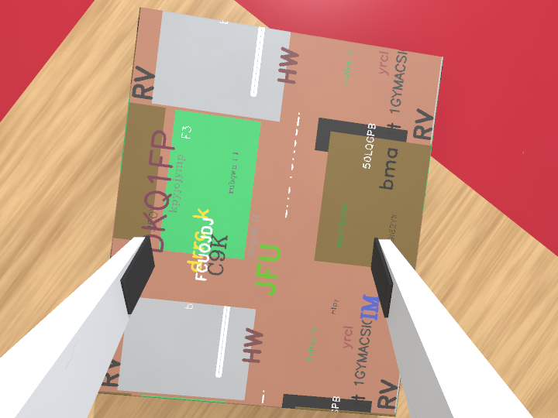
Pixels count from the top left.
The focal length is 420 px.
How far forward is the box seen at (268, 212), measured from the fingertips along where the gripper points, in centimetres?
about 9.9 centimetres
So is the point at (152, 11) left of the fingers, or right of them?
left
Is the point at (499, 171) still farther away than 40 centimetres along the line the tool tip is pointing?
no
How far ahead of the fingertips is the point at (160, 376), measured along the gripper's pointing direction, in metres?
about 0.050 metres
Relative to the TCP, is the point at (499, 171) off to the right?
yes
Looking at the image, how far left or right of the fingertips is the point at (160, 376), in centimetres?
6.5 centimetres left
